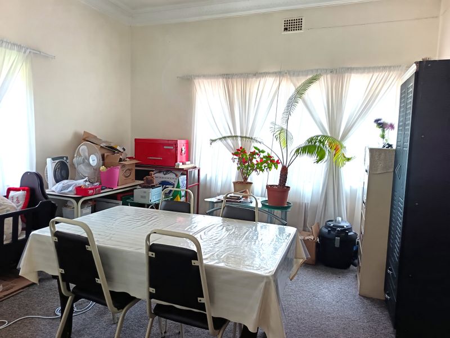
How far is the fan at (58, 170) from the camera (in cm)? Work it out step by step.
Opposite edges: (50, 157), (50, 189)
Actual span ≈ 38.2 cm
Span in the image = 189 − 157 = 32 px
Focal length ≈ 310 px
Depth = focal length × actual span / span in the image = 310 × 38.2 / 32 = 370.1 cm
